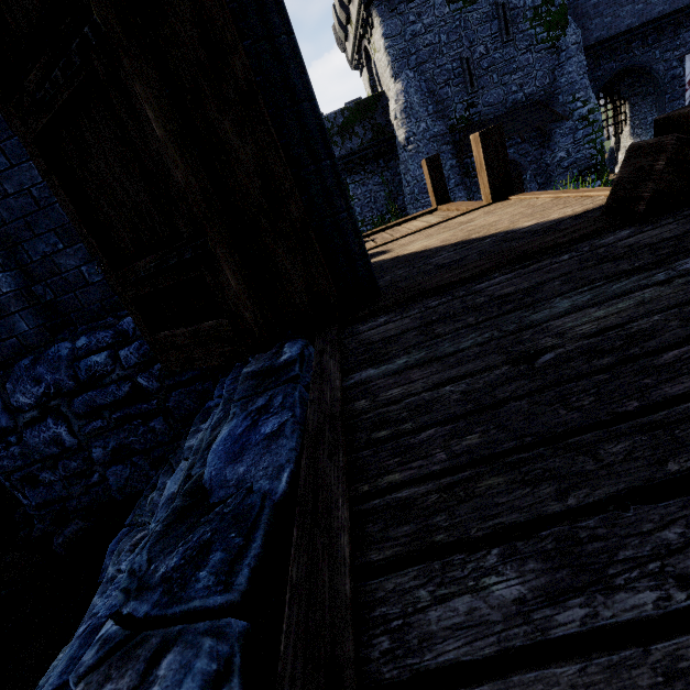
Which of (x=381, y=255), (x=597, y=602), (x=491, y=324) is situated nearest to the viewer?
(x=597, y=602)

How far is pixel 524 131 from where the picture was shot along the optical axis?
20066mm

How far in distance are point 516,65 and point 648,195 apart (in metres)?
24.0

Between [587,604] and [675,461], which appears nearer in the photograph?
[587,604]

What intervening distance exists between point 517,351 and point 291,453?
1.04m

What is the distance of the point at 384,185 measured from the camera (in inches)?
966

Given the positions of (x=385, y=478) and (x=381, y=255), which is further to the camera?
(x=381, y=255)

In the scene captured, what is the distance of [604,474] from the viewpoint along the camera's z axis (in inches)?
33.4

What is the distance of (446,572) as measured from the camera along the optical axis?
775 mm

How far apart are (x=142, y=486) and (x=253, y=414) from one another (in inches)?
101

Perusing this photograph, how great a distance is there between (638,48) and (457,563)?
1351 inches

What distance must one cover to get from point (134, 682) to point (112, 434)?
312cm

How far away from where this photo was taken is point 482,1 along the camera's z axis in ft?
61.2

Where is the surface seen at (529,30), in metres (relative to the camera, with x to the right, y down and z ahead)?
(10.07, -17.10, 19.17)

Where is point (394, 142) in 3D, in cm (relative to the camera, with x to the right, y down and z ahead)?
(330, -1335, 2329)

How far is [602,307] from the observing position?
1531 millimetres

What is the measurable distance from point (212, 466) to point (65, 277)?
10.4ft

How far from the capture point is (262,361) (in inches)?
93.1

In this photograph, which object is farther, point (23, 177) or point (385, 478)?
point (23, 177)

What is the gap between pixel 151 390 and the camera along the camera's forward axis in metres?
3.31

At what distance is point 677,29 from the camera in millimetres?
21966

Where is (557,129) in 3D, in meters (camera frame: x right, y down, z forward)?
(12.47, -12.62, 20.62)

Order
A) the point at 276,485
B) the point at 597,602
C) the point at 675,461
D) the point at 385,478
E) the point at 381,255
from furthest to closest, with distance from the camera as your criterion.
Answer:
1. the point at 381,255
2. the point at 276,485
3. the point at 385,478
4. the point at 675,461
5. the point at 597,602
